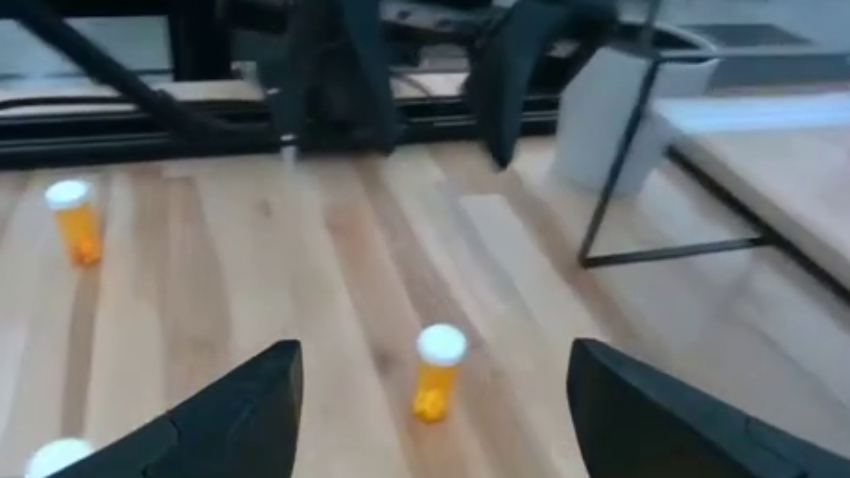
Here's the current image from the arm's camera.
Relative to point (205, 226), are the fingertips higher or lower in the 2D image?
lower
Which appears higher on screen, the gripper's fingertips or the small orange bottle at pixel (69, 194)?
the small orange bottle at pixel (69, 194)
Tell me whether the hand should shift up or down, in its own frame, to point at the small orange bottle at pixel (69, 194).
down
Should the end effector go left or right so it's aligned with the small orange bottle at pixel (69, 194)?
left
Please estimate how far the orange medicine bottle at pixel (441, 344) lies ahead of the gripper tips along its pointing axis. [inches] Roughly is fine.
8
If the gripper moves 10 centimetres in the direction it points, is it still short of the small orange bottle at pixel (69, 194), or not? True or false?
true
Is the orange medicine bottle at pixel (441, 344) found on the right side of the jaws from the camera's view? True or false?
true
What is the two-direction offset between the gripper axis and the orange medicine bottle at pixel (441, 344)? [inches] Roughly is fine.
right: 1 / down: 4
